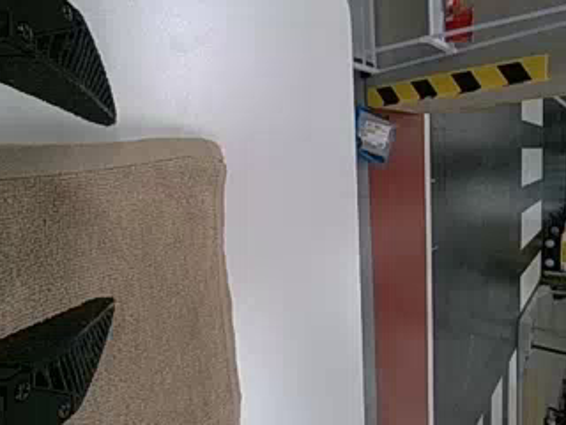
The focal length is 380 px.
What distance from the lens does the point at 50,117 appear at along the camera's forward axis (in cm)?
19.6

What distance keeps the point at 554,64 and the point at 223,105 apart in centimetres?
179.7

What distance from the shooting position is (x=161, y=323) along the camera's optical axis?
0.243m

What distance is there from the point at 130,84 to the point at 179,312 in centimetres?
15.0

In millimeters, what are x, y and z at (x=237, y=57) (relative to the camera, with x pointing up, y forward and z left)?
(121, 297, 36)

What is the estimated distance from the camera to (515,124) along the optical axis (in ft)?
17.436

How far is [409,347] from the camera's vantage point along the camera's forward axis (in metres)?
2.720

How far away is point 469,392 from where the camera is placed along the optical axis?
3.919 metres

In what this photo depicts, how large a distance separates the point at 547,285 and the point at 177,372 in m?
8.743

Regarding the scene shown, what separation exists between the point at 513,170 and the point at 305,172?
585.0 centimetres

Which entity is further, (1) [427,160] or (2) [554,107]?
(2) [554,107]

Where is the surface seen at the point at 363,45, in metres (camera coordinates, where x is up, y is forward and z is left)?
(0.827, 1.906, -0.394)

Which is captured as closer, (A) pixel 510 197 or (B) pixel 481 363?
(B) pixel 481 363

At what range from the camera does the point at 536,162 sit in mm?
6668

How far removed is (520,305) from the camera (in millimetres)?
5892

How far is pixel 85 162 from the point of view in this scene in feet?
0.665

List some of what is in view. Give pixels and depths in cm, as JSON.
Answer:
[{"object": "towel", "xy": [152, 231], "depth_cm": 23.5}]

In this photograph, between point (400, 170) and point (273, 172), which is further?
point (400, 170)
